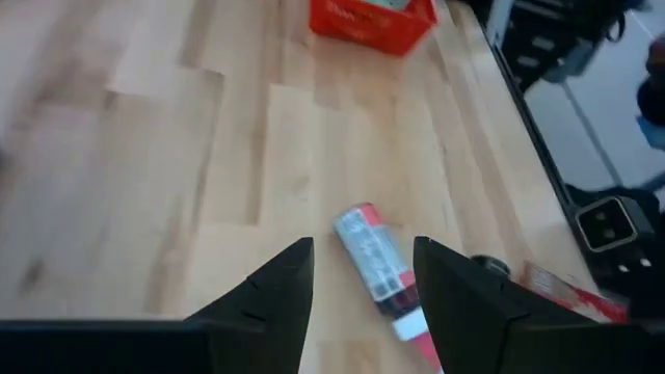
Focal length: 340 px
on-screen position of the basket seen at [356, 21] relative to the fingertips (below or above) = above
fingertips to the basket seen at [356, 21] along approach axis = 12.6 inches
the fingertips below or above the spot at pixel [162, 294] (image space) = above
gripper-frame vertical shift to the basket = up: 4.2 inches
